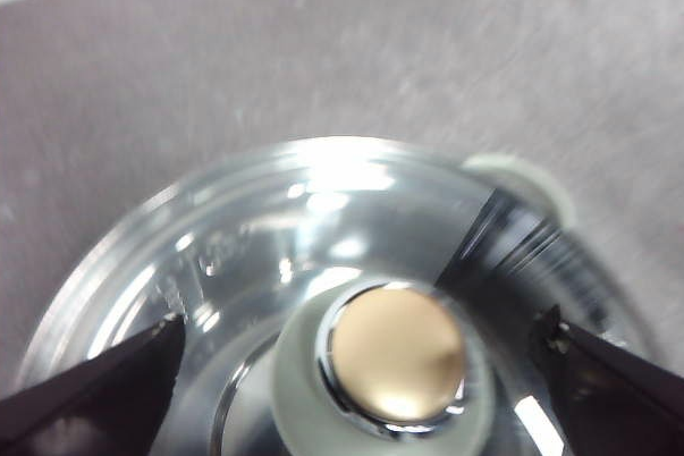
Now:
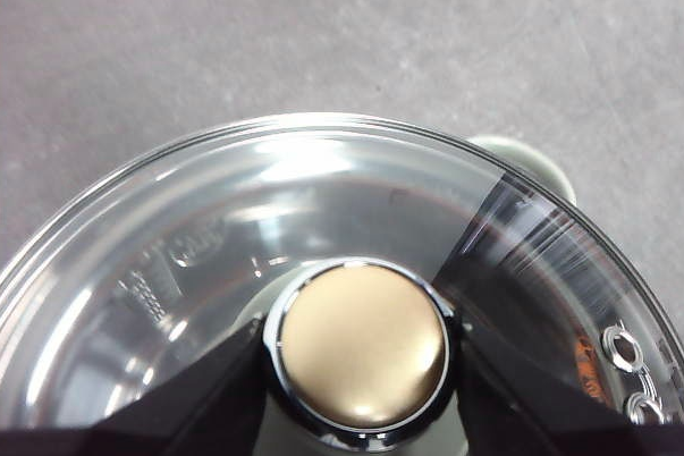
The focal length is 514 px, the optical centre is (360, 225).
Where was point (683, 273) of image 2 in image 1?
[666, 286]
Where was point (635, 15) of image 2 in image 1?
[618, 45]
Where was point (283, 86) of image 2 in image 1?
[290, 106]
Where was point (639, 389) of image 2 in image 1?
hidden
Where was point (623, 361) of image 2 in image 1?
hidden
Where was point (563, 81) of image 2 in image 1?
[552, 105]
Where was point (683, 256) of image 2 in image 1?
[666, 270]
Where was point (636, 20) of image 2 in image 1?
[619, 51]
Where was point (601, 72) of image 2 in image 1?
[587, 97]
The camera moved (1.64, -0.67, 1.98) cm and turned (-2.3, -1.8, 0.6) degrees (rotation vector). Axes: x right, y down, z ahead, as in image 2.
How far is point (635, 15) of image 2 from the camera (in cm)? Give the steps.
In image 1: (618, 45)
Lens distortion: small
Corrected for the turn = (618, 45) rotated by (2.3, 1.8, -0.6) degrees = (641, 15)
Shift in x = 641 - 635 = 6 px, too small to triangulate
Depth by eye ≈ 53.3 cm
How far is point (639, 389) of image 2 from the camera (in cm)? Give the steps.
In image 1: hidden, so can't triangulate
Depth by eye ≈ 16.5 cm
